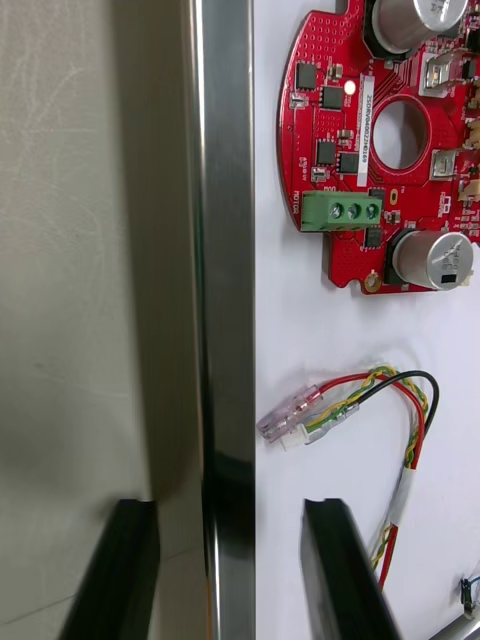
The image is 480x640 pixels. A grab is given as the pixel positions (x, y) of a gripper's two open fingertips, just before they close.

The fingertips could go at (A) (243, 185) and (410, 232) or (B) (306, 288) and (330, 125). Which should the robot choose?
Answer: B

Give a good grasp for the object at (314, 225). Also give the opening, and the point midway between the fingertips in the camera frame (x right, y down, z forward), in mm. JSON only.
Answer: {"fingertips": [[329, 270], [339, 146]], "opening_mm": 34, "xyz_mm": [29, -31, 111]}

